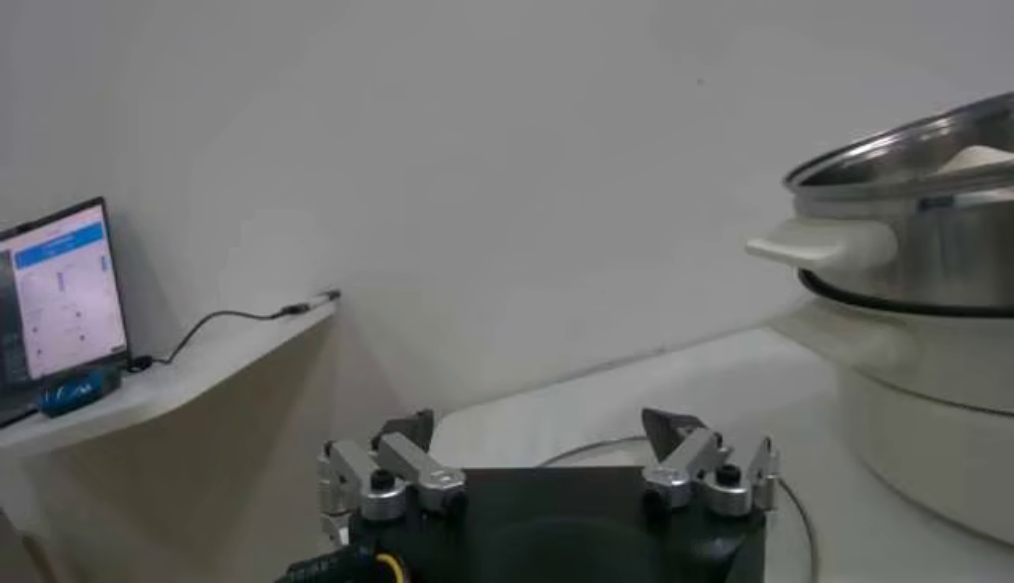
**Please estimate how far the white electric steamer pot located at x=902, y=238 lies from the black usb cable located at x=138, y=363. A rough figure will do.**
Around 31 inches

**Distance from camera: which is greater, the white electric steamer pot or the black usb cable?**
The black usb cable

